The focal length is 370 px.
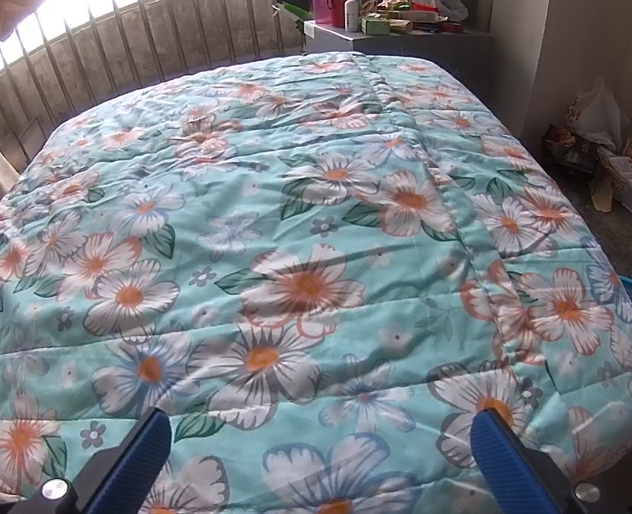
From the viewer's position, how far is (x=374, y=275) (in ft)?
0.719

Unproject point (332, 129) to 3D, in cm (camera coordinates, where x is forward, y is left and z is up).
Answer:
(34.0, -1.6, 12.2)

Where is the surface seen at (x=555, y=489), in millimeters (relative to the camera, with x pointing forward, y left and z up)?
(56, -53, -48)

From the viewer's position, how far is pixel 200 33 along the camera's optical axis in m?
1.882

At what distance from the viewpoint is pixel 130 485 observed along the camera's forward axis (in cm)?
6.7

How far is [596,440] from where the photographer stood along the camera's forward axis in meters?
0.145

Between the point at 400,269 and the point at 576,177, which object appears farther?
the point at 576,177

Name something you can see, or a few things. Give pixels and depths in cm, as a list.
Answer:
- floral quilted bedspread (293, 281): 22.0 cm

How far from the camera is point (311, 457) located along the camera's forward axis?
5.81 inches

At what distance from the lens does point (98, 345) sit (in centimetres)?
19.7

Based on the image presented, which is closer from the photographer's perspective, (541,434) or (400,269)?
(541,434)

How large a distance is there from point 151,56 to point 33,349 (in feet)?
7.441

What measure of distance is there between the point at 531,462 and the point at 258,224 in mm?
221

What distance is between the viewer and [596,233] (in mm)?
923

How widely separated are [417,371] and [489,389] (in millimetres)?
41

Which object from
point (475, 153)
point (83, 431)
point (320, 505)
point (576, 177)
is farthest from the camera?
point (576, 177)

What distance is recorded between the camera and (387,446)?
5.89 inches

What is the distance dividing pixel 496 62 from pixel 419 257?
1398 millimetres
